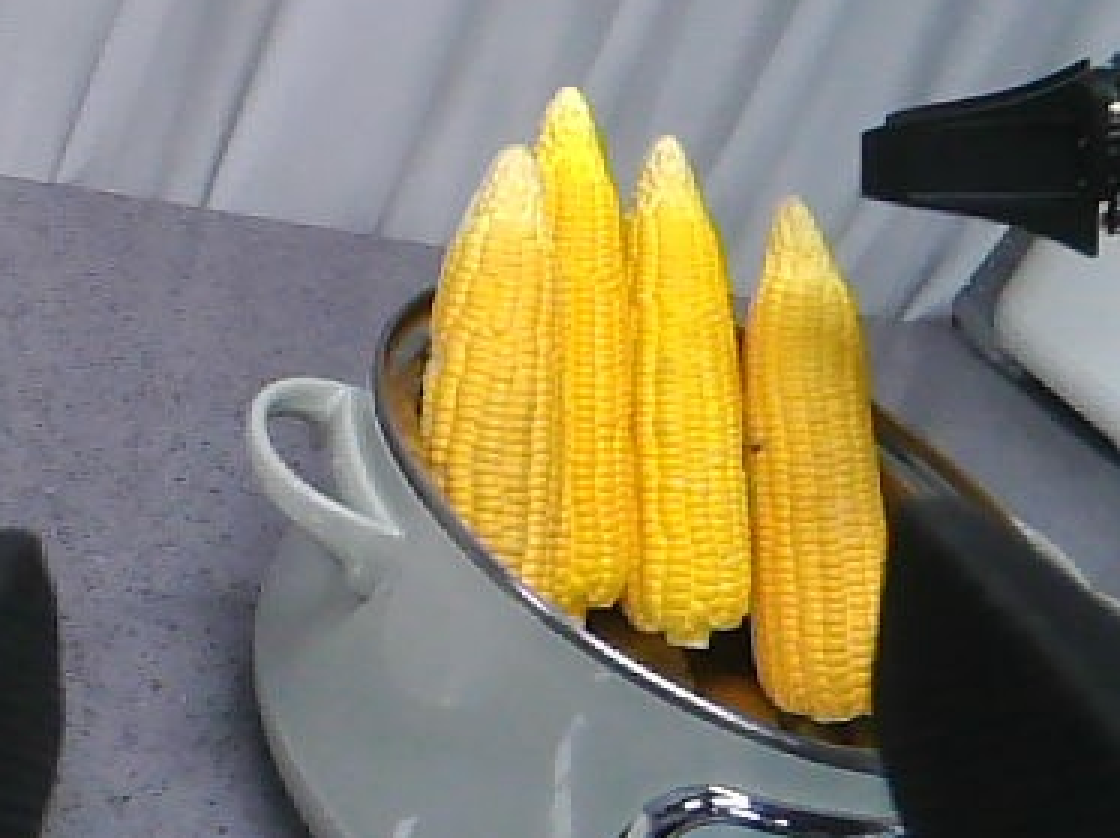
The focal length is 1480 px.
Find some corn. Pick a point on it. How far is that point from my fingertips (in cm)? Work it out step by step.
Where the fingertips would meet: at (467, 613), depth ≈ 12.0 cm
Corn: at (809, 385), depth ≈ 51.4 cm
Forward = object depth - fingertip depth = 51.4 - 12.0 = 39.4 cm
Right of the fingertips ≈ 11.9 cm
Down from the fingertips ≈ 1.9 cm
Total distance = √(forward² + right² + down²) = √(39.4² + 11.9² + 1.9²) = 41.2 cm
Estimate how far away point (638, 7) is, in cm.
84.2
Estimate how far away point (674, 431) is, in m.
0.507
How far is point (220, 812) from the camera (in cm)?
45.8
